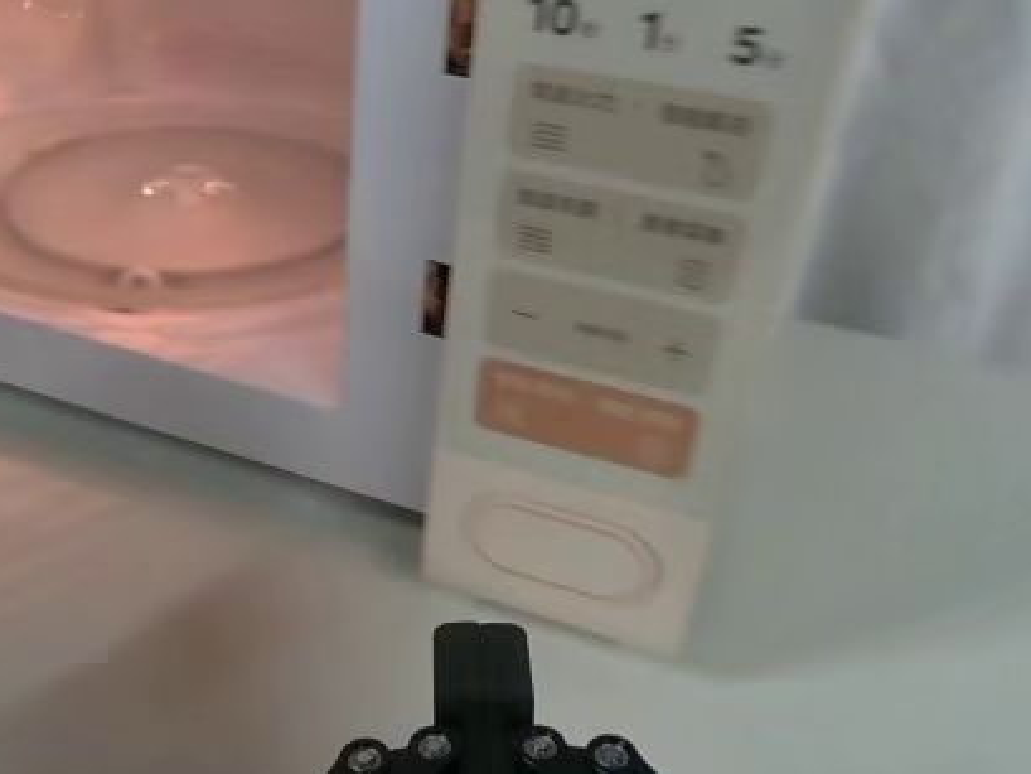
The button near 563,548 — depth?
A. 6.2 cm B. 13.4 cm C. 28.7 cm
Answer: C.
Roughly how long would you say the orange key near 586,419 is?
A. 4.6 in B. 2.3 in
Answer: B.
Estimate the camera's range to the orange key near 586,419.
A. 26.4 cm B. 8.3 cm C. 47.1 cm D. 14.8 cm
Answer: A.
